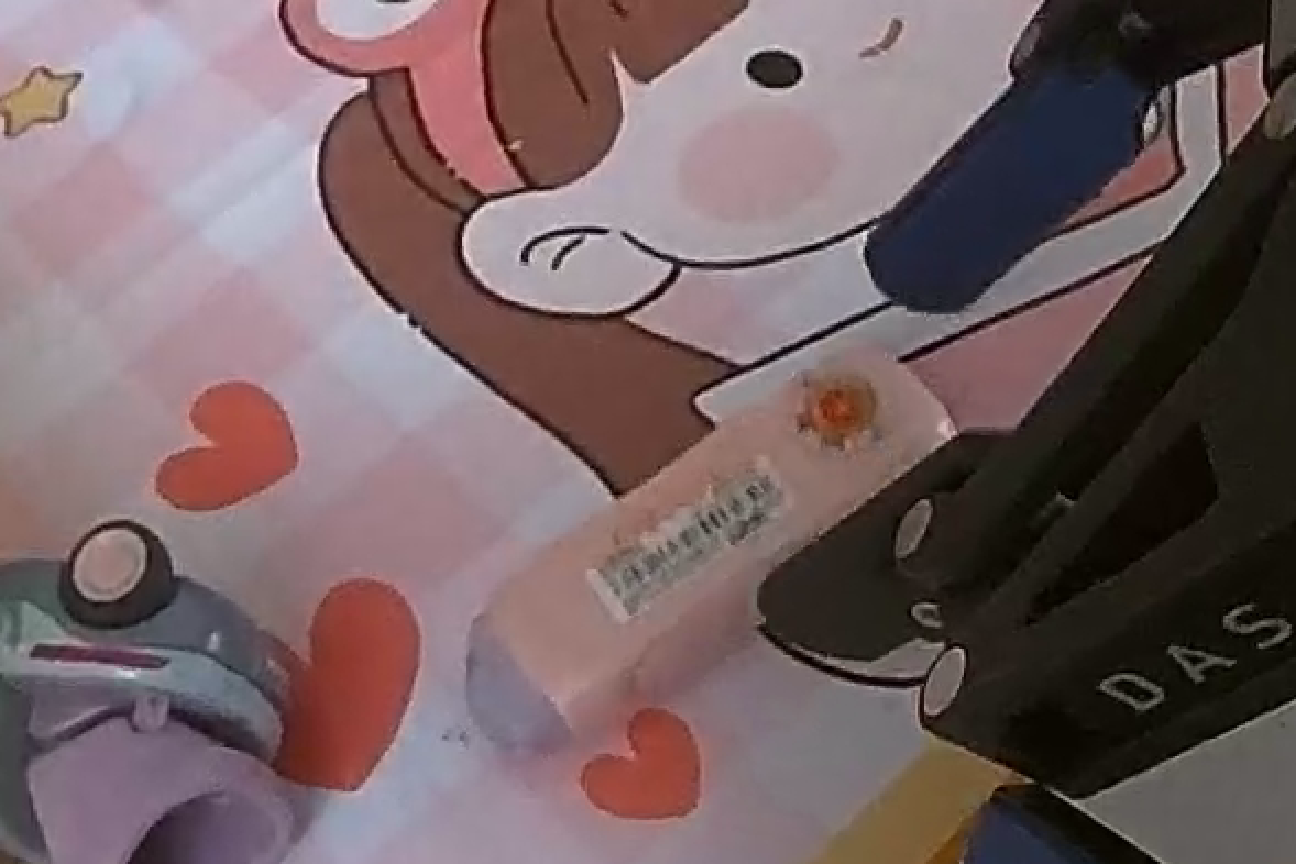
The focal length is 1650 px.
If this photo were mirrored left to right, would the grey toy car end up on the right half? -> yes
To set a sponge in the opposite half of the image from the grey toy car, should the robot put it in the left or right half? -> right
If the robot must leave behind whichever item appears nearer the top of the photo, which of the grey toy car or the pink tube does it take? -> the grey toy car
